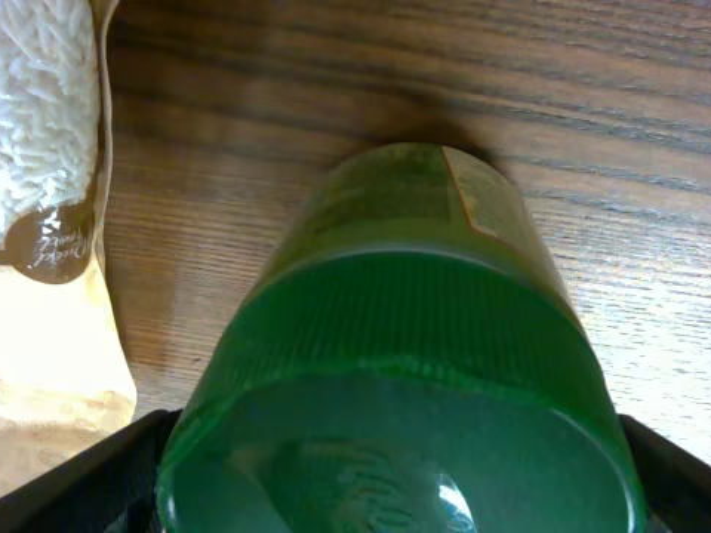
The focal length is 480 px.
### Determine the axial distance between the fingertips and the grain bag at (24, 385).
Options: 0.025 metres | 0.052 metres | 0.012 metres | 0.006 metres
0.052 metres

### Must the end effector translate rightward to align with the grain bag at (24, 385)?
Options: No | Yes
No

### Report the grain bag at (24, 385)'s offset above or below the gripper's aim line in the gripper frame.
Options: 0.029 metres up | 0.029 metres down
0.029 metres down

